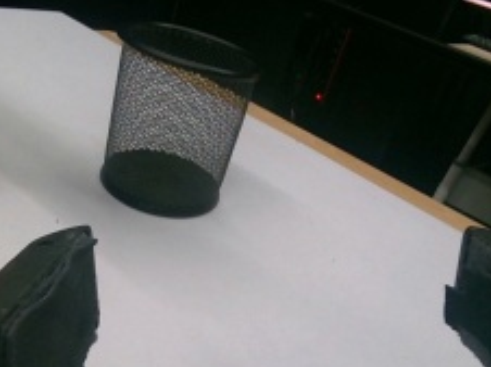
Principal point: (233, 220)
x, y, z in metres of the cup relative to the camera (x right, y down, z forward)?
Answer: -0.025, -0.080, 0.258
